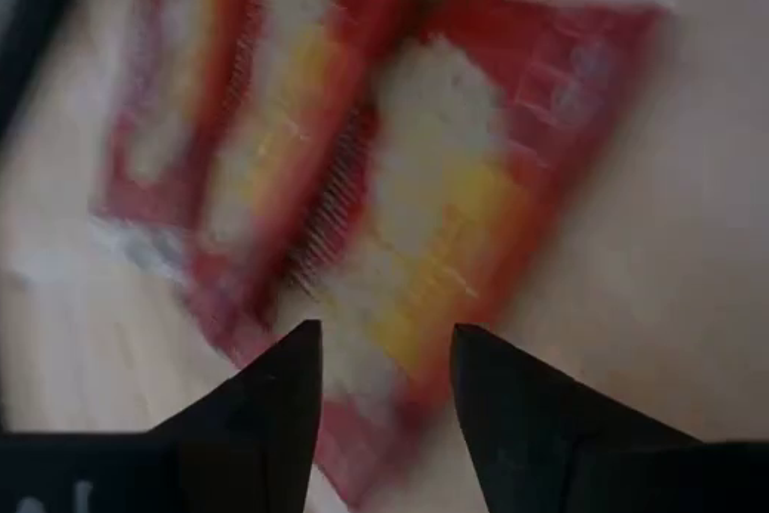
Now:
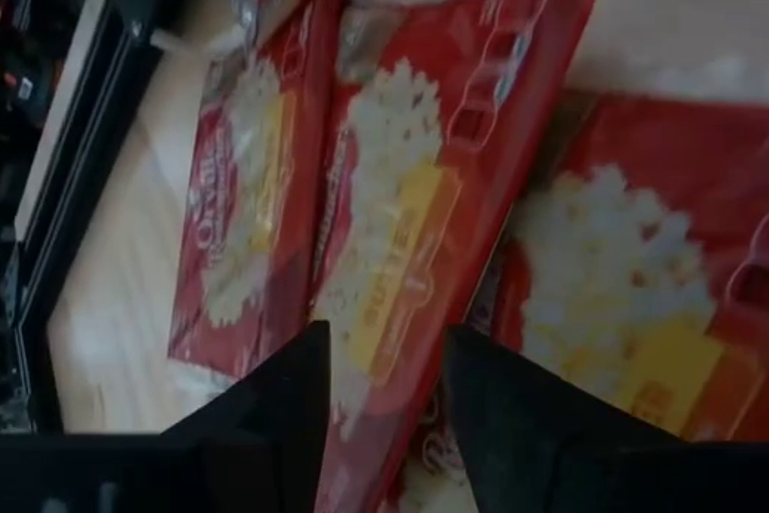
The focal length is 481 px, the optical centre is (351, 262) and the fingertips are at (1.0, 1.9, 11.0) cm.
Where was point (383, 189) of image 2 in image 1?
[280, 51]
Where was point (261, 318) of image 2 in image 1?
[177, 173]
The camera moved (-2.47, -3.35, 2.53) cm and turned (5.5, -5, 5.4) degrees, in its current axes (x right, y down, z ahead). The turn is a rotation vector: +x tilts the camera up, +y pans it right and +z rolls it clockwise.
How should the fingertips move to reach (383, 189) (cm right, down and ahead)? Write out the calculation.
Match in image 1: (280, 51)
Lens distortion: small
With the camera's turn undone = (280, 51) rotated by (-5.5, 5, -5.4) degrees = (308, 111)
Parallax in y = 111 - 189 = -78 px
Pixels from centre = 111 - 262 = -151 px
Depth = (focal length * move down - pixels from centre * move ahead) / parallax = (481 * (-3.35) - (-151) * 2.53) / (-78) = (-1611.35 - (-382.03)) / (-78) = -1229.32 / (-78) = 15.8 cm
Right of the camera = (x - centre x) * depth / focal length = (383 - 351) * 15.8 / 481 = 1.1 cm
Down from the camera = (y - centre y) * depth / focal length = (189 - 262) * 15.8 / 481 = -2.4 cm
From the fingertips = (right, down, depth) - fingertips = (1.1, -2.4, 15.8) - (1.0, 1.9, 11.0) = (0.1, -4.3, 4.8) cm
If I closed now, would that point be between the fingertips? no
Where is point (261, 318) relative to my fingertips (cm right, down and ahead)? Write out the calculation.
Match in image 1: (177, 173)
Lens distortion: small
With the camera's turn undone = (177, 173) rotated by (-5.5, 5, -5.4) degrees = (220, 236)
Parallax in y = 236 - 318 = -82 px
Pixels from centre = 236 - 262 = -26 px
Depth = (focal length * move down - pixels from centre * move ahead) / parallax = (481 * (-3.35) - (-26) * 2.53) / (-82) = (-1611.35 - (-65.78)) / (-82) = -1545.57 / (-82) = 18.8 cm
Right of the camera = (x - centre x) * depth / focal length = (261 - 351) * 18.8 / 481 = -3.5 cm
Down from the camera = (y - centre y) * depth / focal length = (318 - 262) * 18.8 / 481 = 2.2 cm
From the fingertips = (right, down, depth) - fingertips = (-3.5, 2.2, 18.8) - (1.0, 1.9, 11.0) = (-4.5, 0.3, 7.8) cm
If I closed now, would that point be between the fingertips? no
